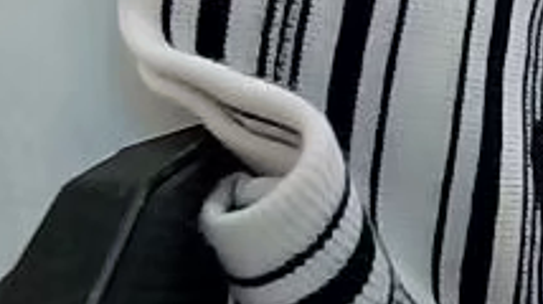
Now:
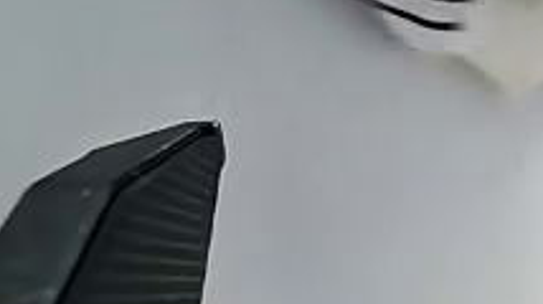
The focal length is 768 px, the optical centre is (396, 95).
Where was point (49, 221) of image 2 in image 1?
on the gripper
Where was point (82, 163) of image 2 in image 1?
on the gripper
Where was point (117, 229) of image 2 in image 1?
on the gripper
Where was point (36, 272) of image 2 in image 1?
on the gripper
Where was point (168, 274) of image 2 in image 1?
on the gripper
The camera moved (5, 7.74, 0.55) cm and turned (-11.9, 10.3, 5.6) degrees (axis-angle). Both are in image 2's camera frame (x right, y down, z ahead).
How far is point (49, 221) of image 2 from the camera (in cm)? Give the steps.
In image 1: it moves with the camera, so can't triangulate
Depth ≈ 6.8 cm
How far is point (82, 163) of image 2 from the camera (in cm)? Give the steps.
In image 1: it moves with the camera, so can't triangulate
Depth ≈ 7.7 cm
